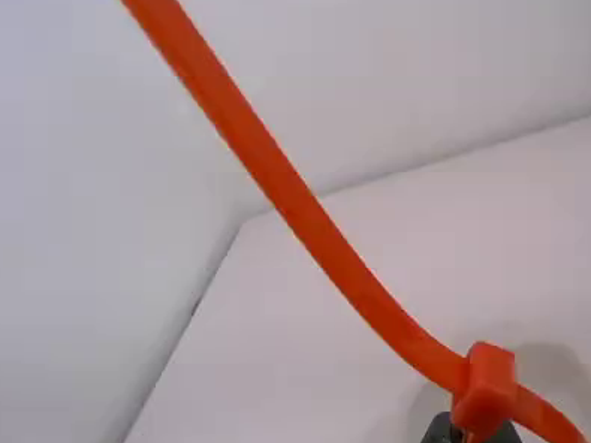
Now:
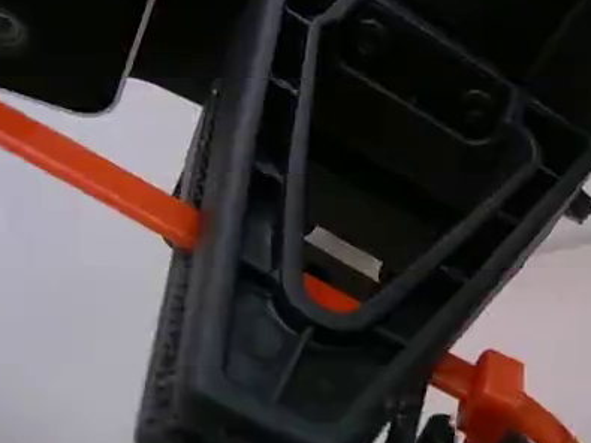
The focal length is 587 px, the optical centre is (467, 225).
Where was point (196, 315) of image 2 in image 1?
on the gripper
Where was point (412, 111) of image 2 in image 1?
moved
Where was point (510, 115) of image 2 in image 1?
moved
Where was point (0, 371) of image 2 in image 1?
out of view
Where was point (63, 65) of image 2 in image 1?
out of view
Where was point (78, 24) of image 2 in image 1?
out of view
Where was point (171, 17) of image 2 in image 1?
out of view
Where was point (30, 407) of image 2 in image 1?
out of view
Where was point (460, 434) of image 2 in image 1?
on the gripper
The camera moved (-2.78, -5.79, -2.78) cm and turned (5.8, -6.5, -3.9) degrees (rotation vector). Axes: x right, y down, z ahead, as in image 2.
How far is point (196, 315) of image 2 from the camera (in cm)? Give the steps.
Same point in image 1: it moves with the camera, so can't triangulate
Depth ≈ 5.4 cm
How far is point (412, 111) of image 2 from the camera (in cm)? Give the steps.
Same point in image 1: it moved, so can't triangulate
Depth ≈ 9.8 cm
